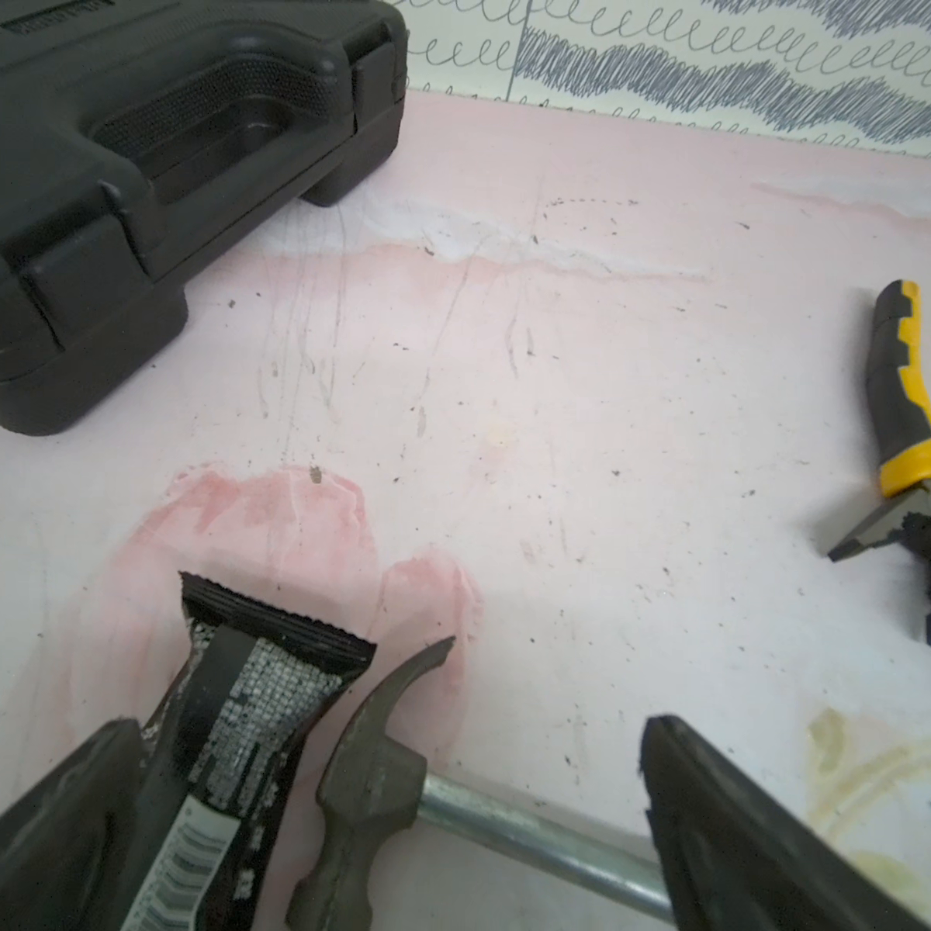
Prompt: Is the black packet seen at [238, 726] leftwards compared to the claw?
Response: Yes

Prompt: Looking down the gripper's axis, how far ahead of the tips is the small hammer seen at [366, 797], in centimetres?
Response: In the gripper's forward direction, the gap from the tips to the small hammer seen at [366, 797] measures 0.9cm.

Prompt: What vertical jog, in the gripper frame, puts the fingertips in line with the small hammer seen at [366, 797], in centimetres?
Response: For the arm to point straight at the small hammer seen at [366, 797], its up/down shift in the gripper frame is 2.8cm down.

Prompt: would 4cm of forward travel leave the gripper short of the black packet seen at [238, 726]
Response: No

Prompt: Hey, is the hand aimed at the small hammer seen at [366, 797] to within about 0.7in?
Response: No

